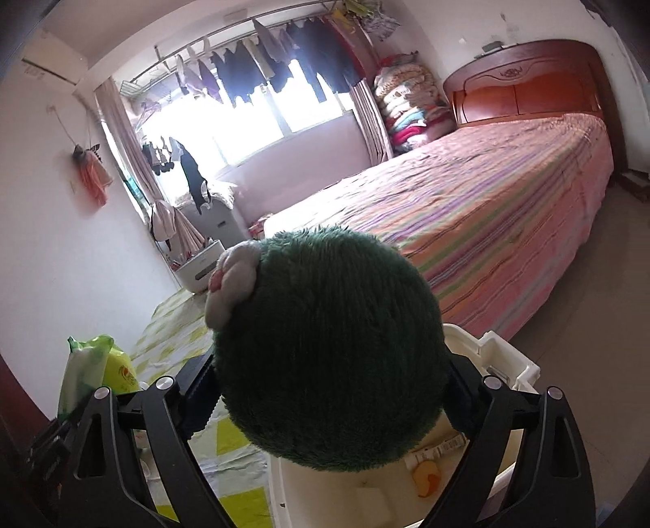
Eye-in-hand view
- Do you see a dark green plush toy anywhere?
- yes
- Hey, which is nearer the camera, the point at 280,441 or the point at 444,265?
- Comparing how far the point at 280,441 and the point at 444,265 are from the camera, the nearer is the point at 280,441.
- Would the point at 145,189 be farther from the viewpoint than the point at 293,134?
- no
